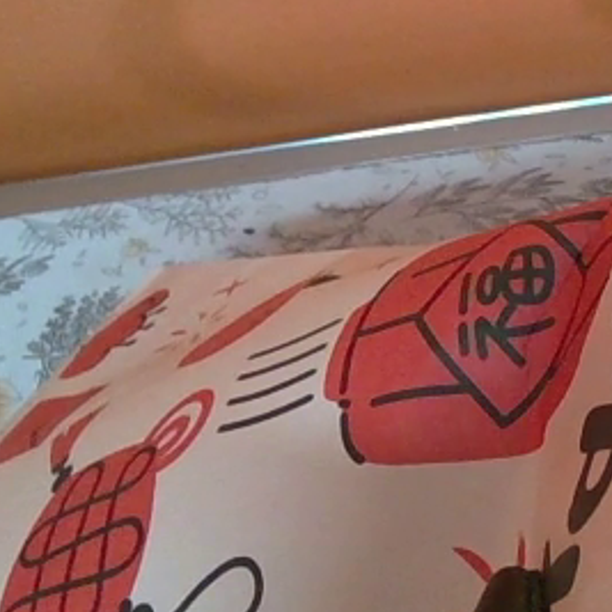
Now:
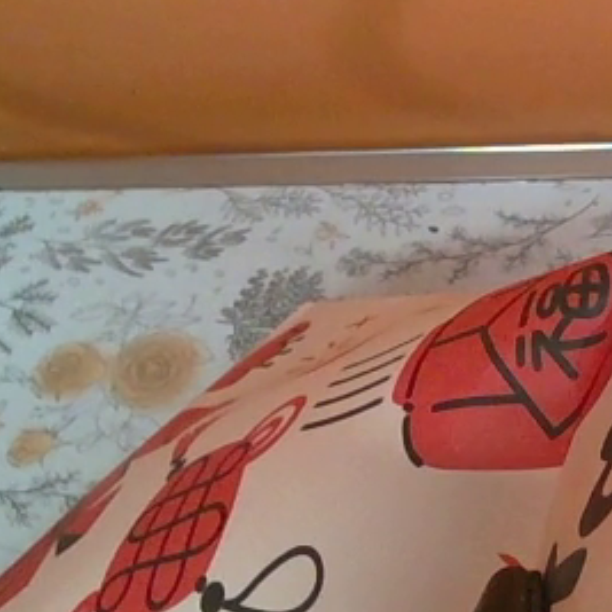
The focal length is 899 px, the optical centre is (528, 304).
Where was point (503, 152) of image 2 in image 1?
[317, 143]
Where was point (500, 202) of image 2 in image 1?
[317, 194]
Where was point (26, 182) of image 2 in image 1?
out of view
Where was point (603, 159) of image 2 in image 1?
[421, 137]
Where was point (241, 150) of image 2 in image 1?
[41, 174]
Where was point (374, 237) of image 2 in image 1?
[187, 247]
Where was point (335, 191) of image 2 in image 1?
[142, 204]
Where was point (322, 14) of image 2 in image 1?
[97, 19]
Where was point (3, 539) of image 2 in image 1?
out of view
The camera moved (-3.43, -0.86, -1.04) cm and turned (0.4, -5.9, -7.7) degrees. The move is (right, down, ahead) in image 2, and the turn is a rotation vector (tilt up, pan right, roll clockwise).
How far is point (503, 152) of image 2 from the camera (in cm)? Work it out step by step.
Match in image 1: (317, 143)
Lens distortion: small
Without the rotation = (317, 143) rotated by (-0.4, 5.9, 7.7) degrees = (435, 132)
Disparity in x = 435 - 503 = -68 px
Pixels from centre = 435 - 528 = -93 px
Depth = (focal length × move right - pixels from centre × move ahead) / disparity = (899 × (-3.43) - (-93) × (-1.04)) / (-68) = (-3083.57 - 96.72) / (-68) = -3180.29 / (-68) = 46.8 cm
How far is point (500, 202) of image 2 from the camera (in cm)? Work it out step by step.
Match in image 1: (317, 194)
Lens distortion: small
Without the rotation = (317, 194) rotated by (-0.4, 5.9, 7.7) degrees = (428, 182)
Disparity in x = 428 - 500 = -72 px
Pixels from centre = 428 - 528 = -100 px
Depth = (focal length × move right - pixels from centre × move ahead) / disparity = (899 × (-3.43) - (-100) × (-1.04)) / (-72) = (-3083.57 - 104) / (-72) = -3187.57 / (-72) = 44.3 cm
